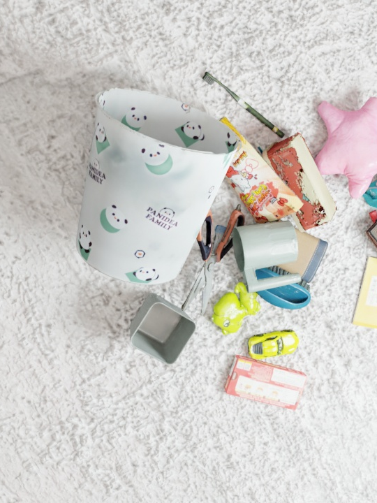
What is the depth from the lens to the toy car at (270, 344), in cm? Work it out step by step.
Opposite edges: (247, 349), (299, 339)
Actual span parallel to the image plane: about 10.3 cm
Span in pixels = sqrt((299 - 247)^2 + (349 - 339)^2) = 53 px
Focal length: about 640 px
Depth = focal length * actual span / span in pixels = 640 * 10.3 / 53 = 124.4 cm
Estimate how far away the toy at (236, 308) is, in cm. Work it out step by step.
Opposite edges: (217, 326), (255, 292)
Actual span parallel to the image plane: about 9.7 cm
Span in pixels = sqrt((255 - 217)^2 + (326 - 292)^2) = 51 px
Depth = focal length * actual span / span in pixels = 640 * 9.7 / 51 = 121.7 cm
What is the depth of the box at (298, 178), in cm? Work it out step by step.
Opposite edges: (280, 140), (321, 224)
Actual span parallel to the image plane: about 17.2 cm
Span in pixels = sqrt((321 - 280)^2 + (224 - 140)^2) = 93 px
Depth = focal length * actual span / span in pixels = 640 * 17.2 / 93 = 118.4 cm
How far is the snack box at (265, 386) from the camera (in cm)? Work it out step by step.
Opposite edges: (229, 374), (302, 393)
Actual span parallel to the image plane: about 15.0 cm
Span in pixels = sqrt((302 - 229)^2 + (393 - 374)^2) = 75 px
Depth = focal length * actual span / span in pixels = 640 * 15.0 / 75 = 128.0 cm
